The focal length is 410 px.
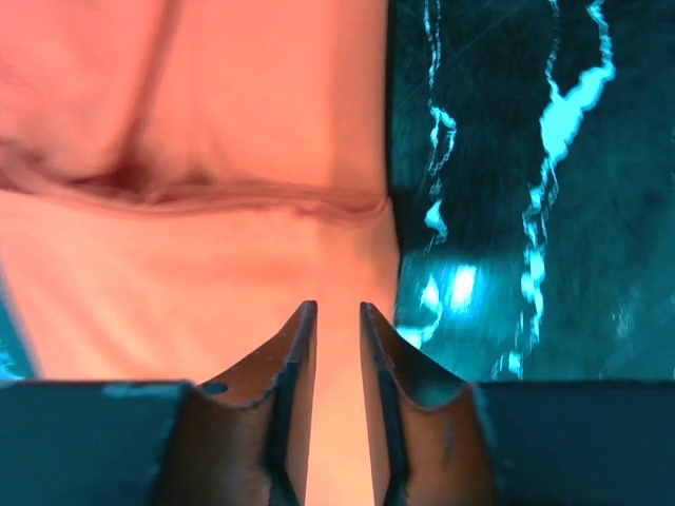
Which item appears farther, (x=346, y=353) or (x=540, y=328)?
(x=346, y=353)

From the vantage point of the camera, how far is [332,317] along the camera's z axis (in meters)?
0.180

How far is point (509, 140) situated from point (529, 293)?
5.9 cm

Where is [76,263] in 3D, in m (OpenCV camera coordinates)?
(-0.131, 0.003, 0.202)

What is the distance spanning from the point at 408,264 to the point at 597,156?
7.4cm

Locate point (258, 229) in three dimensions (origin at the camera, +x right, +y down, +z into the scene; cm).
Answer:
(-3.3, -1.1, 16.7)

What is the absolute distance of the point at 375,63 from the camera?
137 mm

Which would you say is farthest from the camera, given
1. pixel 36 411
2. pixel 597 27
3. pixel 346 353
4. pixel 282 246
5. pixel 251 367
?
pixel 346 353

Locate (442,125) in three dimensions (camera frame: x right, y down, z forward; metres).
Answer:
(0.034, -0.045, 0.140)

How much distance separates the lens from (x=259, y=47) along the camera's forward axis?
0.474ft

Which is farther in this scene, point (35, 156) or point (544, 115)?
point (35, 156)

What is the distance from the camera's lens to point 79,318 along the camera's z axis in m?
0.223

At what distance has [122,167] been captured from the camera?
177mm

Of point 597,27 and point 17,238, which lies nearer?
point 597,27

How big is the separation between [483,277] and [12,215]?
21.9cm

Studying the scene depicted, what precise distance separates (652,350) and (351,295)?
115 millimetres

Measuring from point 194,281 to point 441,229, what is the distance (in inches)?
4.39

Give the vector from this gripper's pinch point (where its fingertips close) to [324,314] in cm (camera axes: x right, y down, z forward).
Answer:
(-0.6, 0.6, 3.1)

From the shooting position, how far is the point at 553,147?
5.22 inches

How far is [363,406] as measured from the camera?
19.9 centimetres

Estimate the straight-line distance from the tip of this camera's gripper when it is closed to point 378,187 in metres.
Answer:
0.049

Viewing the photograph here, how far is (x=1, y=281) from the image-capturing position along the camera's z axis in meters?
0.229

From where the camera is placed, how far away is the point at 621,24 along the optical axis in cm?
11.4

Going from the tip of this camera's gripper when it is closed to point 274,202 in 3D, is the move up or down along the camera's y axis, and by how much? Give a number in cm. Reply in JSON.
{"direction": "up", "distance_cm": 4.1}

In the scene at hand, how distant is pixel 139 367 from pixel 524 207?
20.8 centimetres

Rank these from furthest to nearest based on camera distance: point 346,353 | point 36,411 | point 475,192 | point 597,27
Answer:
point 346,353 > point 475,192 > point 597,27 > point 36,411

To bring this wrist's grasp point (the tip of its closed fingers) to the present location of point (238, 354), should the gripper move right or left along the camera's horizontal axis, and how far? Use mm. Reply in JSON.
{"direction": "left", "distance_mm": 49}
